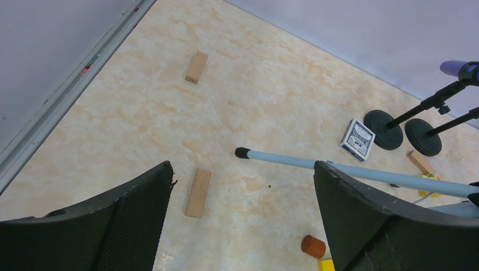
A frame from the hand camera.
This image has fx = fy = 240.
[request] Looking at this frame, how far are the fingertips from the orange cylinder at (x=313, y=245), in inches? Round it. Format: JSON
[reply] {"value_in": 12}
